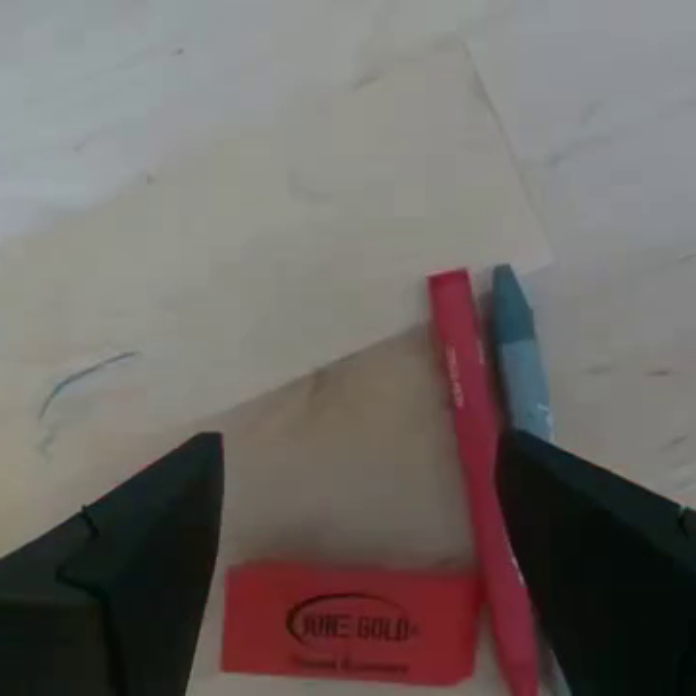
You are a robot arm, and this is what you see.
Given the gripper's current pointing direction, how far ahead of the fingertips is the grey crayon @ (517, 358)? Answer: 1.6 cm
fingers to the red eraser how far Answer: 3.5 cm
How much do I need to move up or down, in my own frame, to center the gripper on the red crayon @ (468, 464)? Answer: 0.7 cm down
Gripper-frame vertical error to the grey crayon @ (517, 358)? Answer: 1.3 cm up
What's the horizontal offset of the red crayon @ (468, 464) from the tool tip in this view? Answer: 2.2 cm to the right
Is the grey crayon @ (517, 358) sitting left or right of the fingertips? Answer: right
